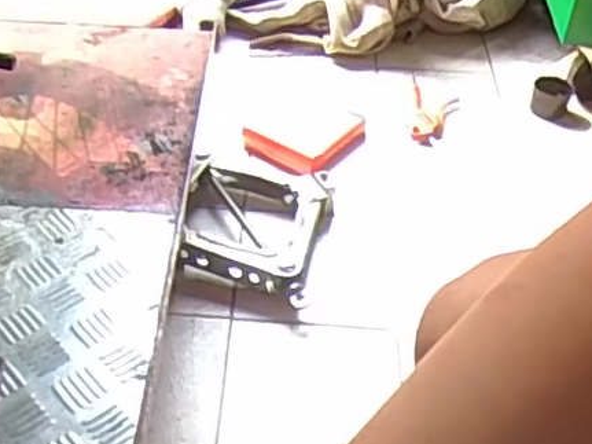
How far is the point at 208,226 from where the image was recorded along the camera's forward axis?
1.039 meters

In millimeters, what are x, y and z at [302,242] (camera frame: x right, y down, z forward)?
(8, 25, 1029)

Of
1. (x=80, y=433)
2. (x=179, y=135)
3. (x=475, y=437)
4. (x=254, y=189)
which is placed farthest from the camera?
(x=254, y=189)

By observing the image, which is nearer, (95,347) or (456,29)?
(95,347)

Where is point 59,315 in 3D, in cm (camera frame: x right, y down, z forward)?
(-21.1, 8.3, 73.4)

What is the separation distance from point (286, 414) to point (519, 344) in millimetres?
641

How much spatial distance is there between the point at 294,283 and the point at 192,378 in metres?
0.164

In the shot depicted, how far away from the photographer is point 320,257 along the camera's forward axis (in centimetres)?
105.3

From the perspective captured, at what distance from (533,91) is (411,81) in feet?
0.613

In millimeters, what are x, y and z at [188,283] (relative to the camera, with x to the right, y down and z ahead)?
(-130, 75, 1008)

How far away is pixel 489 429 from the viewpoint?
0.912 ft

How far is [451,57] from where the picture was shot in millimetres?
1413

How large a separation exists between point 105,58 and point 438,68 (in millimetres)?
604

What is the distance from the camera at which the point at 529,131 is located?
4.256 ft

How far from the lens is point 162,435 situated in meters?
0.855

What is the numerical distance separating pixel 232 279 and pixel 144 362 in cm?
29.2

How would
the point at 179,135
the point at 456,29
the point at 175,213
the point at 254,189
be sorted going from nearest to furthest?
1. the point at 175,213
2. the point at 179,135
3. the point at 254,189
4. the point at 456,29

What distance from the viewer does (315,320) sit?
979mm

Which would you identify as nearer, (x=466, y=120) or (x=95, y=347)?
(x=95, y=347)

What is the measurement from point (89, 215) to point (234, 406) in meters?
0.257

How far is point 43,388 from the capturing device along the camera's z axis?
674 mm

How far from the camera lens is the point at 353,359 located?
3.165ft
